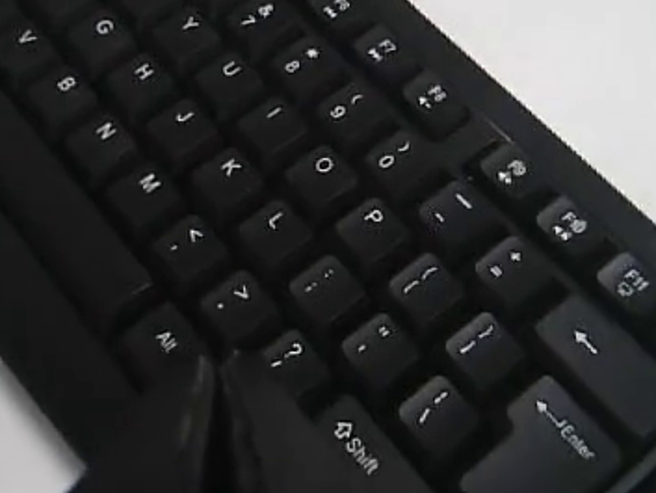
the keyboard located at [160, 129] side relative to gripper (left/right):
left
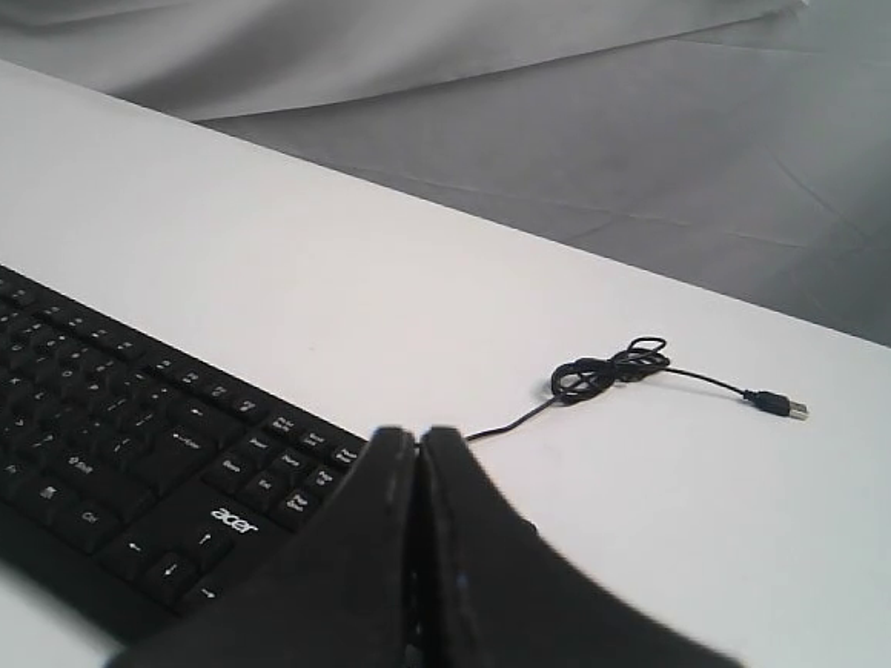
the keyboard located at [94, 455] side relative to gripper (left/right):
left
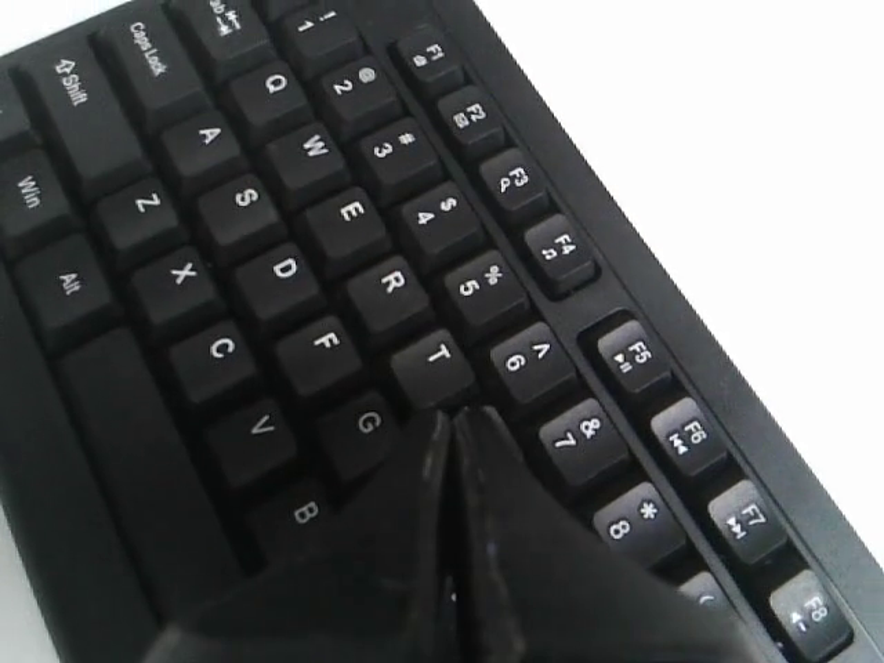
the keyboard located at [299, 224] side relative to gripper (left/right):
left
